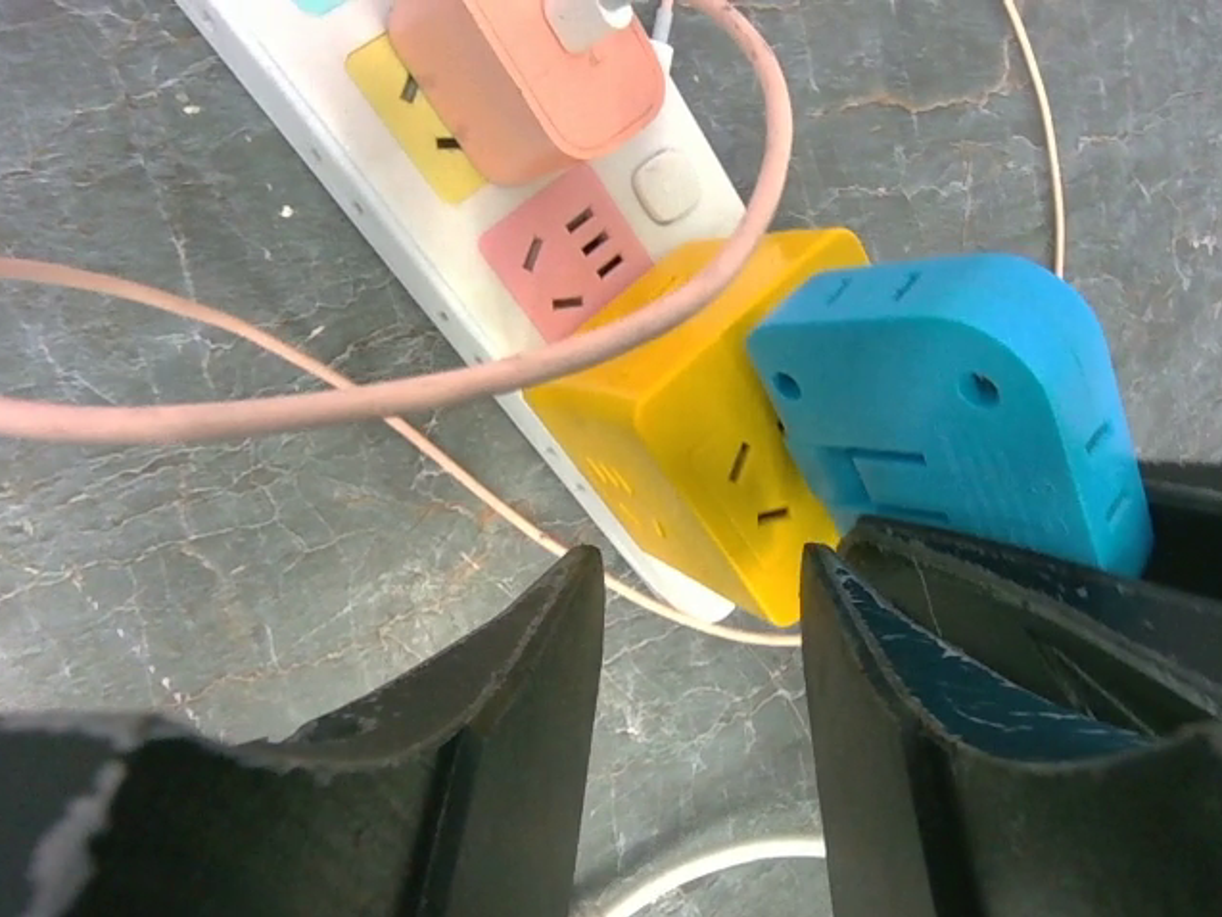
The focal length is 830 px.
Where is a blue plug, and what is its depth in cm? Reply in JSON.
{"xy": [931, 359], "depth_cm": 11.4}
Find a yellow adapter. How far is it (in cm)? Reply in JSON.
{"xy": [658, 417], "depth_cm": 14.2}
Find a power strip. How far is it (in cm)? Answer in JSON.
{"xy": [286, 43], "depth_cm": 15.7}
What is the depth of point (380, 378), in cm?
20.3
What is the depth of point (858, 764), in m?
0.085
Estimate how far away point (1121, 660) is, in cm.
10.7
